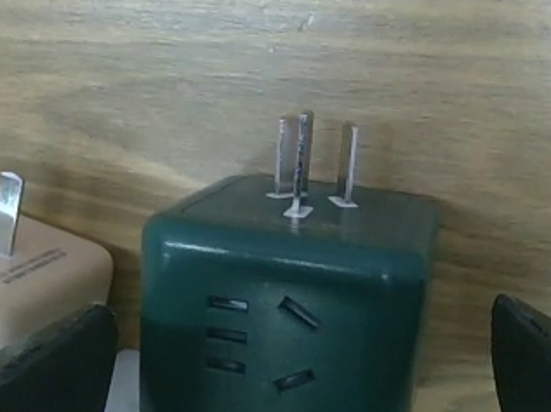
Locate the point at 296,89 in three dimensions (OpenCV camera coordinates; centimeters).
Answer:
(0.6, -3.0, 17.8)

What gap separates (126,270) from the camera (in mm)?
202

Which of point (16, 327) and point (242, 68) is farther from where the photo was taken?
point (242, 68)

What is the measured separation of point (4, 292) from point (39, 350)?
47mm

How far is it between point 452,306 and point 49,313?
0.333 feet

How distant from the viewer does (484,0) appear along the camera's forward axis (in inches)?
6.37

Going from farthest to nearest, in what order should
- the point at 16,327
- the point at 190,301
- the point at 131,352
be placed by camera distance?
the point at 131,352 > the point at 16,327 > the point at 190,301

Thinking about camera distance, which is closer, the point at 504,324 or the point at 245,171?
the point at 504,324

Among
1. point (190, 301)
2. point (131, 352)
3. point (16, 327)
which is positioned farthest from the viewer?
point (131, 352)

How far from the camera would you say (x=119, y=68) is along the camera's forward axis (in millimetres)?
190

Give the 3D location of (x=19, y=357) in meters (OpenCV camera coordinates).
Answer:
(-0.042, 0.025, 0.114)

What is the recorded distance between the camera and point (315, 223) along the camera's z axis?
5.41 inches

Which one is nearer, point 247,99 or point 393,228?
point 393,228

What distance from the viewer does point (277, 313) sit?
12.7 cm

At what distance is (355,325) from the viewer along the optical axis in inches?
4.87

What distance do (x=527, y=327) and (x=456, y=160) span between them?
6.0 cm

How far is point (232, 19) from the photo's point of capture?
17.9 centimetres

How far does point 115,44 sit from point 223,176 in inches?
1.79

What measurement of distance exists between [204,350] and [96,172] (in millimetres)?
83

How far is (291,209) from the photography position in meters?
0.14

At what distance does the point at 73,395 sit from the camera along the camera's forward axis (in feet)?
0.43

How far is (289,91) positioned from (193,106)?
0.03 metres

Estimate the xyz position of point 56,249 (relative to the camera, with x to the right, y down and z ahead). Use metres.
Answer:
(-0.058, 0.012, 0.187)
